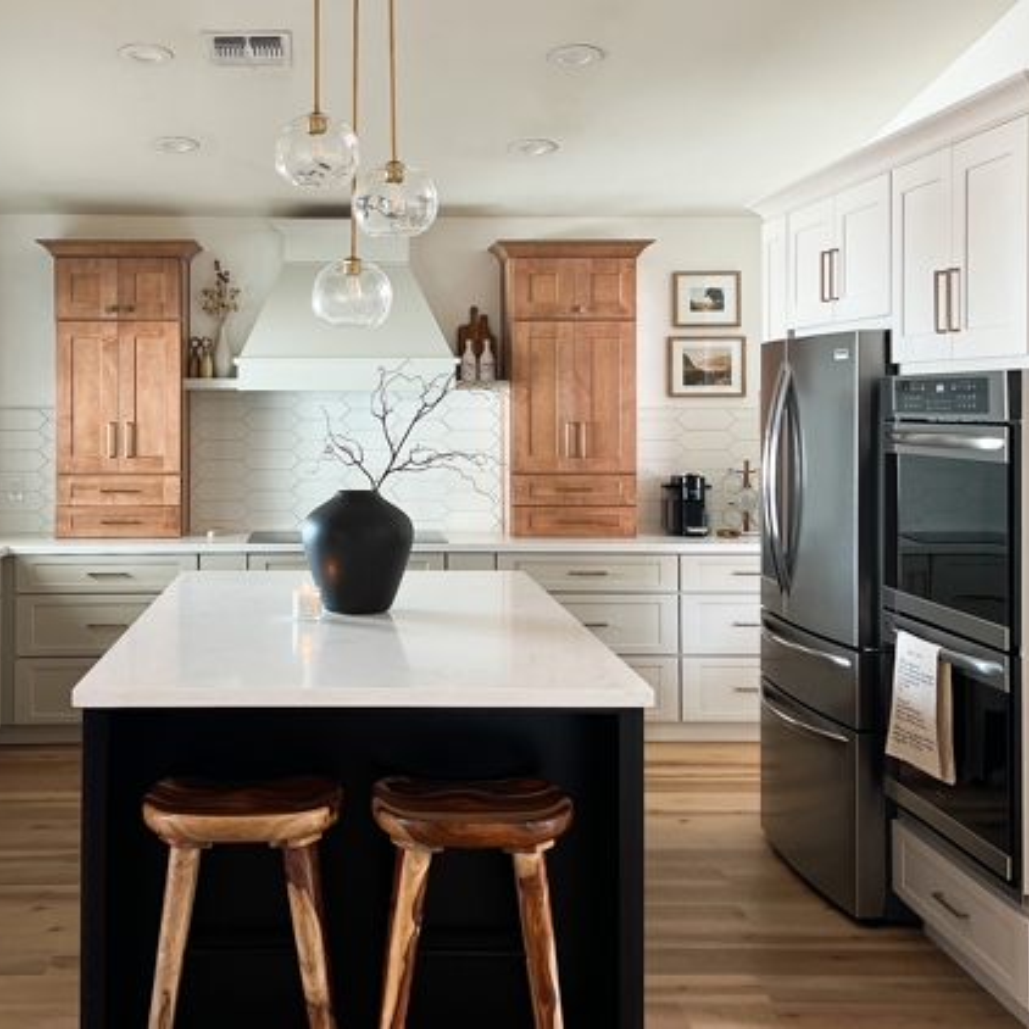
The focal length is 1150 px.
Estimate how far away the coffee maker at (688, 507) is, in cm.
551.2
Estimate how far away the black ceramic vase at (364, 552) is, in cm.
298.6
